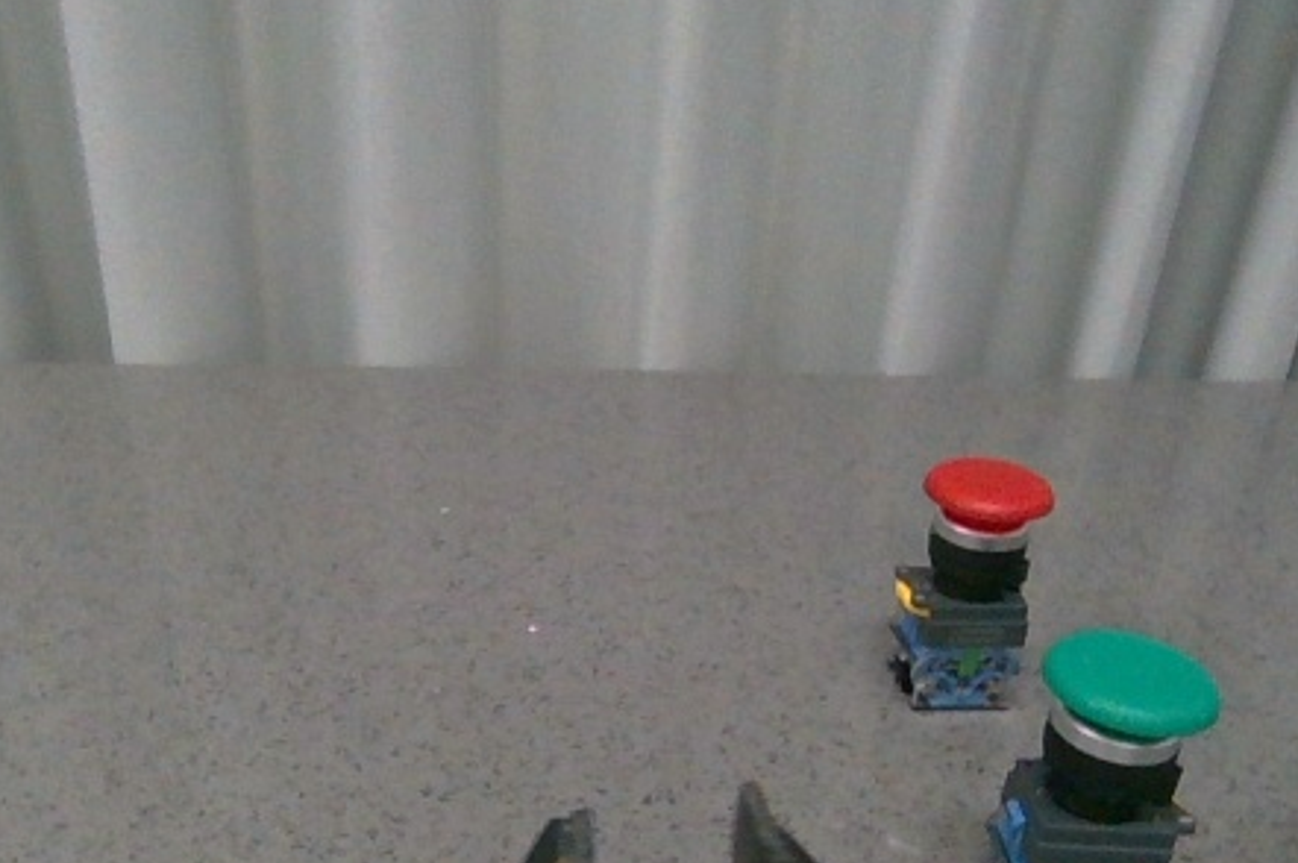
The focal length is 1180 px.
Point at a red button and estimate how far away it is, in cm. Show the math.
Position in the image: (988, 494)
Edges: (929, 494), (1052, 494)
Apparent span = 1052 - 929 = 123 px
Real span ≈ 3.7 cm
Depth = focal length × real span / apparent span = 1180 × 3.7 / 123 = 35.5 cm
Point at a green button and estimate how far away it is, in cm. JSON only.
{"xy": [1132, 685], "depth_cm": 26.7}
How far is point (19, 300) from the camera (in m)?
0.688
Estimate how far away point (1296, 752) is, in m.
0.367
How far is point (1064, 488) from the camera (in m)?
0.540
